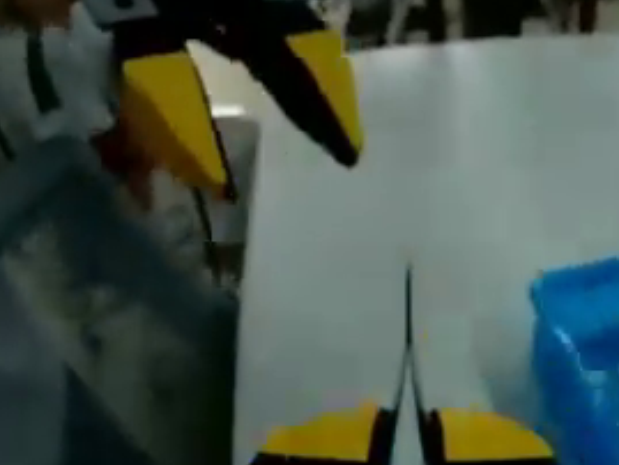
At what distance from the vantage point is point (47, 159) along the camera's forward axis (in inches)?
9.29

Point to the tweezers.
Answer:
[408, 341]

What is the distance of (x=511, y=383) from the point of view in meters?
0.241

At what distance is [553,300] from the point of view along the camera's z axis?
0.758ft

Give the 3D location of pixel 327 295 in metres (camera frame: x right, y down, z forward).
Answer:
(0.011, 0.042, 0.321)

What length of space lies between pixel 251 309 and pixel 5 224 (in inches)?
6.56

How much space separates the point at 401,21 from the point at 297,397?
6.416 ft

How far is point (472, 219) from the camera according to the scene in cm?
35.7

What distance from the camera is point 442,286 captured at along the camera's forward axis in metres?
0.309

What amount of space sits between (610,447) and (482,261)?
17.9 cm

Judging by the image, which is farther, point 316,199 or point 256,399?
point 316,199

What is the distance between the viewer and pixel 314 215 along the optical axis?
1.300ft

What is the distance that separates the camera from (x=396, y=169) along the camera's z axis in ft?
1.417

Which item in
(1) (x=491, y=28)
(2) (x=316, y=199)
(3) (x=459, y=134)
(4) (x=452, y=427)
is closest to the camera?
(4) (x=452, y=427)

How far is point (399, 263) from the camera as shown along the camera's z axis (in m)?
0.334

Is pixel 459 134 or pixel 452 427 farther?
pixel 459 134

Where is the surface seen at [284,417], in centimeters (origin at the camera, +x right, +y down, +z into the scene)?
(-1.7, 10.1, 25.2)

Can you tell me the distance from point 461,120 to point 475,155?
7.8cm
